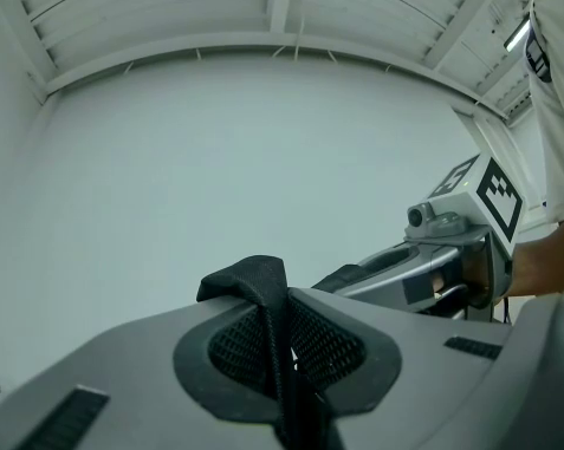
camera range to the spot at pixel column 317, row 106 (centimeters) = 102.3
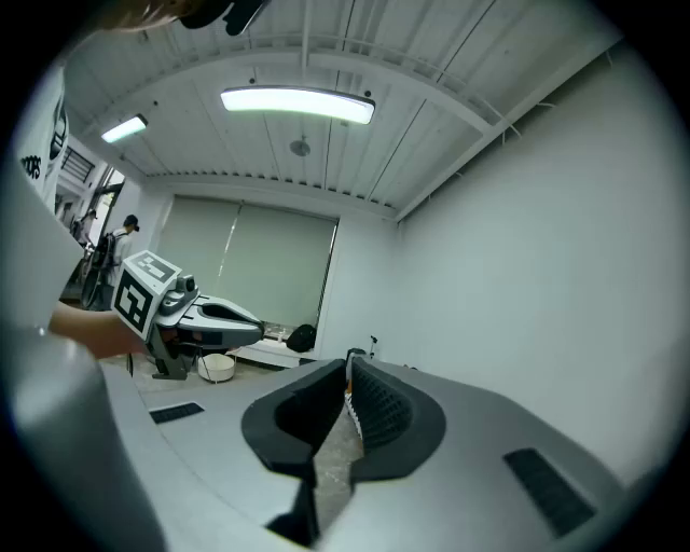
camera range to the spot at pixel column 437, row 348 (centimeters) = 143.7
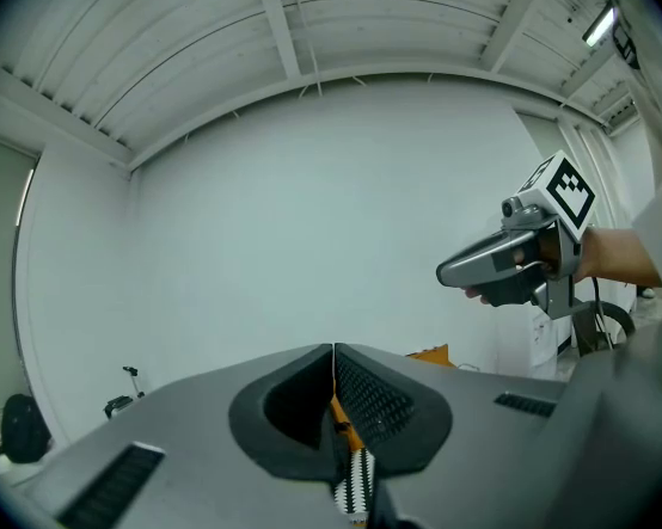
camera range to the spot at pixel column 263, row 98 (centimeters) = 118.7
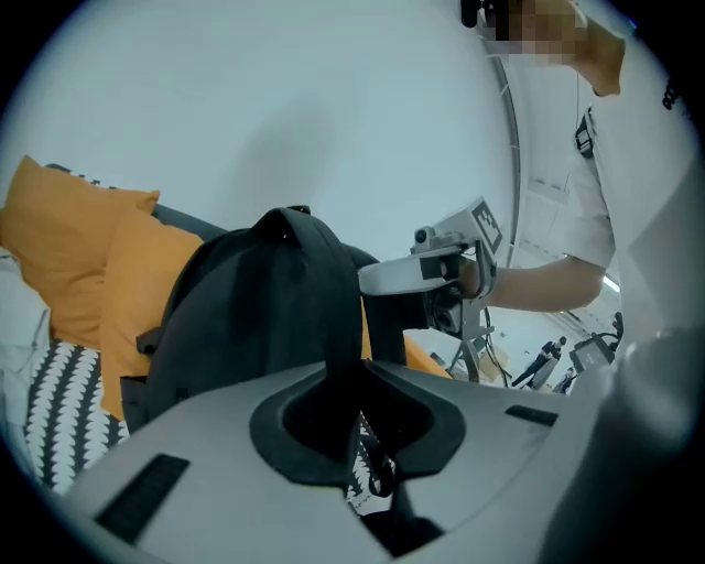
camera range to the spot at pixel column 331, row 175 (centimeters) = 54.0
